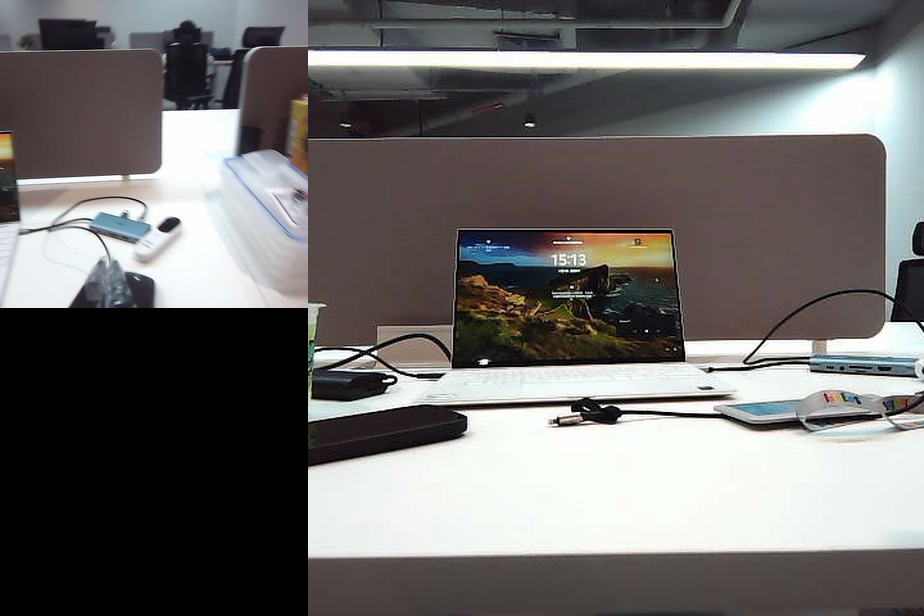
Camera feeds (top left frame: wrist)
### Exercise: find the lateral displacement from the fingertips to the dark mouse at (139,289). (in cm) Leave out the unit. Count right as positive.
1.4

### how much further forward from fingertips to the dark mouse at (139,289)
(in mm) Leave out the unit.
198

